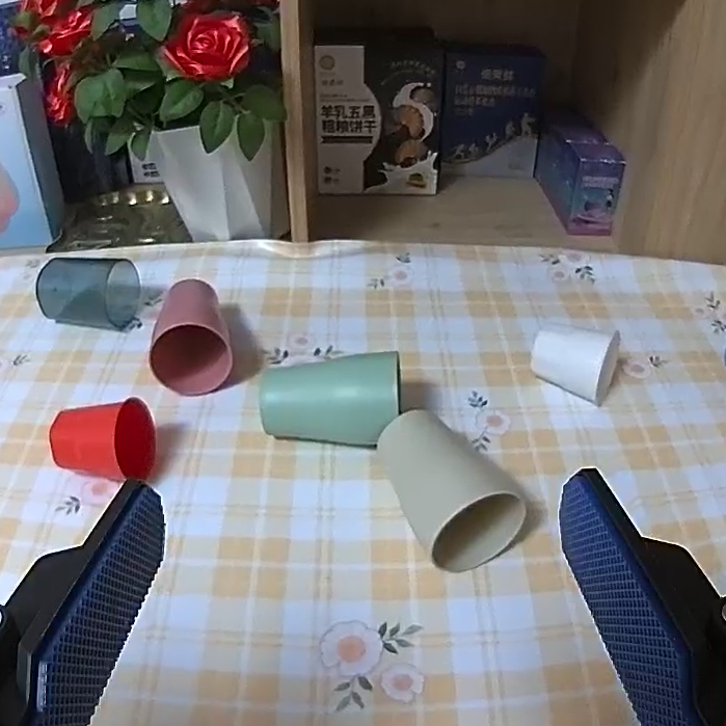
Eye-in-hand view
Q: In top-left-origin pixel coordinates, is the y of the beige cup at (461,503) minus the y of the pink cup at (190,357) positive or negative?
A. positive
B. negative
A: A.
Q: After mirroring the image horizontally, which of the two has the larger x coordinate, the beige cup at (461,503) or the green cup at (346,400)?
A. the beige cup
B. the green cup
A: B.
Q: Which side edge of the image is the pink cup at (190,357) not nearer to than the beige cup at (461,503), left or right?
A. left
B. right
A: B.
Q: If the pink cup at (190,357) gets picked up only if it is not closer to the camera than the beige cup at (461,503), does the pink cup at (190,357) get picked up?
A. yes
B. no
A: A.
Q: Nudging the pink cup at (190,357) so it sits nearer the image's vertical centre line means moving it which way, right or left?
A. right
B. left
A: A.
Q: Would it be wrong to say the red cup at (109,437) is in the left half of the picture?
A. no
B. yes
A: A.
